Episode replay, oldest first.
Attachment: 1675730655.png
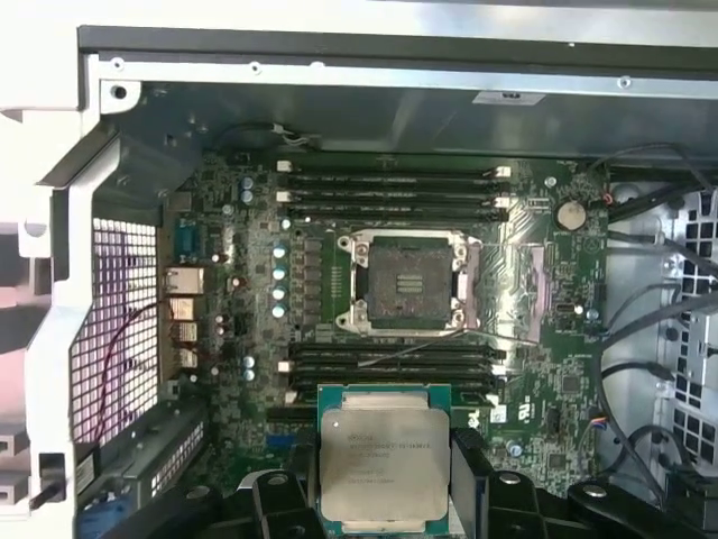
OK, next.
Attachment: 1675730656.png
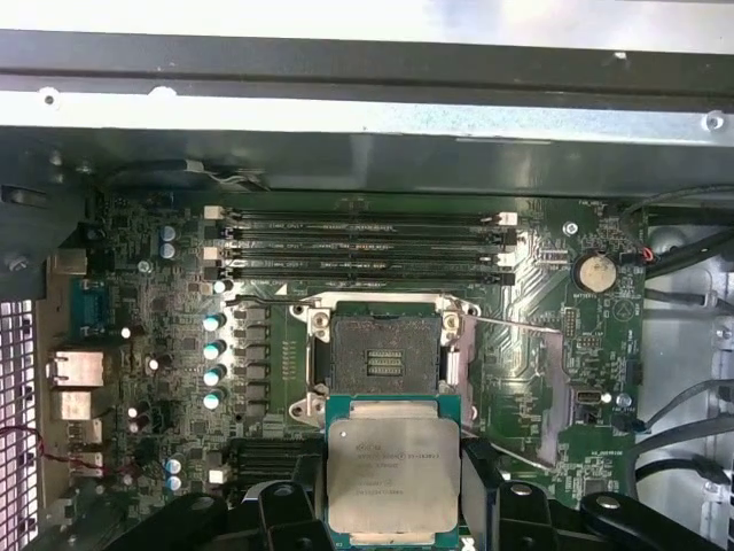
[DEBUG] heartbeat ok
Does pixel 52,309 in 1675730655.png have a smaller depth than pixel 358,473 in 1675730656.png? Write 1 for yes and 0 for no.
0
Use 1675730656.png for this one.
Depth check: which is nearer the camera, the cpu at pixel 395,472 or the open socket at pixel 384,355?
the cpu
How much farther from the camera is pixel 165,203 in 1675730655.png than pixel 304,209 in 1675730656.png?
4.3 cm
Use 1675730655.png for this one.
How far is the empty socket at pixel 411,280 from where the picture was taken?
31.7 cm
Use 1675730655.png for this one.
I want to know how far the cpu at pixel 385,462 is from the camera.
14.8 cm
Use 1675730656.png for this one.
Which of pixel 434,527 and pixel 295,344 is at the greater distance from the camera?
pixel 295,344
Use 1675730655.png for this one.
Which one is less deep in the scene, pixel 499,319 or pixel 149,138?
pixel 149,138
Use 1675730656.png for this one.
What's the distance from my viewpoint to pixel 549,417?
25.3 cm
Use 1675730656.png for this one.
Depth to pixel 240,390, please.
24.8 cm
